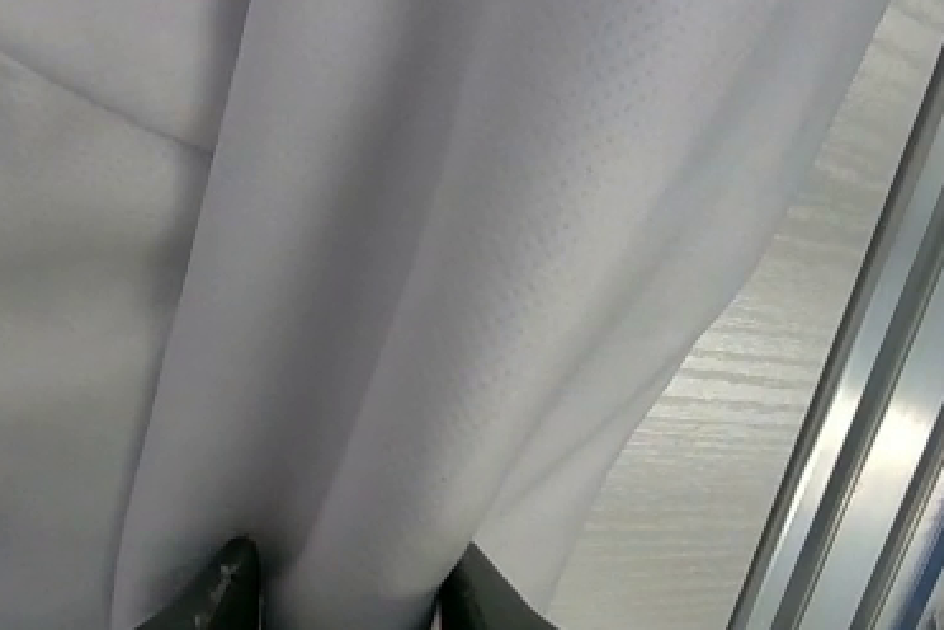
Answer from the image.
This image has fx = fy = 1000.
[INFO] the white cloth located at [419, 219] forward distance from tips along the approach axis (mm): 17
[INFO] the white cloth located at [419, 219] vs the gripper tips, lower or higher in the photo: higher
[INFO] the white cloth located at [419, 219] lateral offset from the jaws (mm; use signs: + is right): 10
